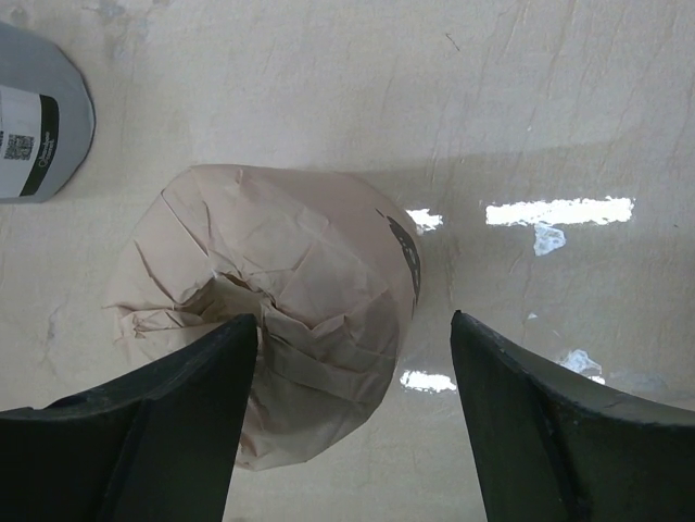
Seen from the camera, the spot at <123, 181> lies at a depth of 273 mm.
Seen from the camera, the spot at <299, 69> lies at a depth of 239 mm.
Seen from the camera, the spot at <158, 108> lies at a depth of 261 mm.
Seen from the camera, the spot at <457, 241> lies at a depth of 234 mm.
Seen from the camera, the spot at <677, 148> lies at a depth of 205 mm.
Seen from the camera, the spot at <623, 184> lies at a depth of 212 mm.
